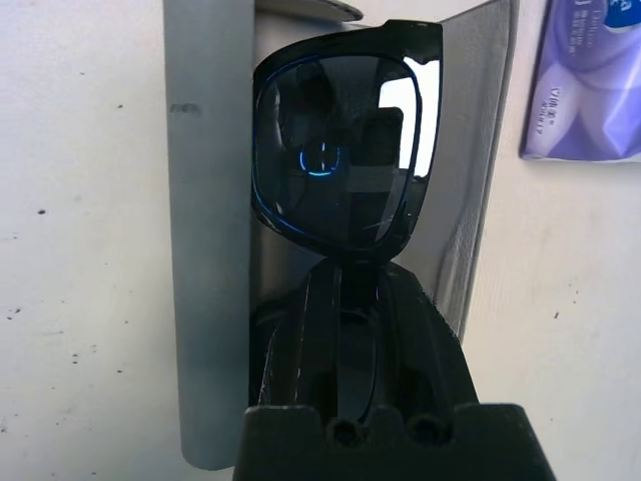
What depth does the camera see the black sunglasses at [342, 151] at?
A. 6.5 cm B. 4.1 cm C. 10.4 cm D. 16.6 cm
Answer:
C
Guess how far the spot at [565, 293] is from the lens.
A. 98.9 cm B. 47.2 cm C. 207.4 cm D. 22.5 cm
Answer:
D
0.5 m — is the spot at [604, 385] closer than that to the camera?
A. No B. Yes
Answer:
B
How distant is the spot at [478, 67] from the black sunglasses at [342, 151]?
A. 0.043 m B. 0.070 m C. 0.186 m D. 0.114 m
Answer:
A
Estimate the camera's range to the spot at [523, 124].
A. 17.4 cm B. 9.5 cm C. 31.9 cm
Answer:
A
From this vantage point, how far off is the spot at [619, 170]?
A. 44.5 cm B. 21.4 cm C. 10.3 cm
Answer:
B
